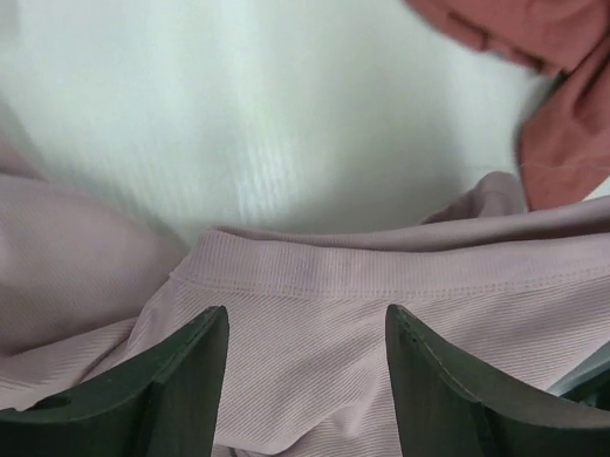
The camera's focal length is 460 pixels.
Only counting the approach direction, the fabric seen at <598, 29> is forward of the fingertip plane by 22.9 centimeters.
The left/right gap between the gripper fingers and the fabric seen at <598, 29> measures 19.3 centimeters right.
